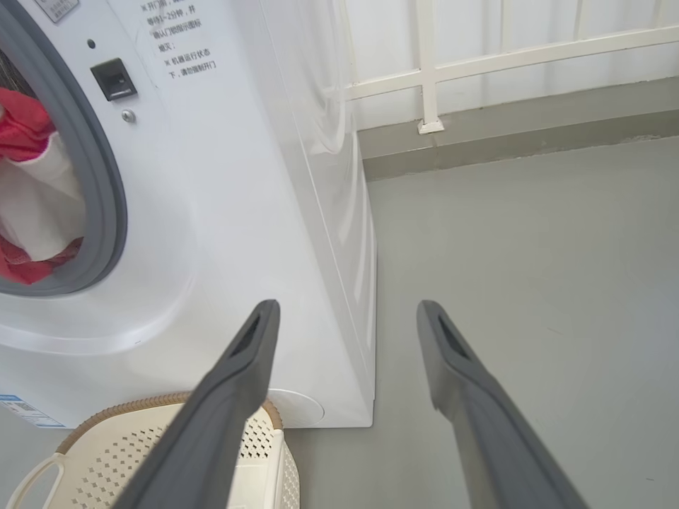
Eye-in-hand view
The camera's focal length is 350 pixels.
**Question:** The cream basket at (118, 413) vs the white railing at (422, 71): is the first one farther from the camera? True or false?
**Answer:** False

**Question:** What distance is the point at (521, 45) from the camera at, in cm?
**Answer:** 90.2 centimeters

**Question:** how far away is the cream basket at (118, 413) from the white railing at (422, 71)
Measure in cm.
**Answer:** 98.5 centimeters

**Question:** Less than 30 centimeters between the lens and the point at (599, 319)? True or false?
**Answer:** False

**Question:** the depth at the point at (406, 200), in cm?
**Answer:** 87.2 centimeters

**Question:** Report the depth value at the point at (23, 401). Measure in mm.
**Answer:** 492 millimeters

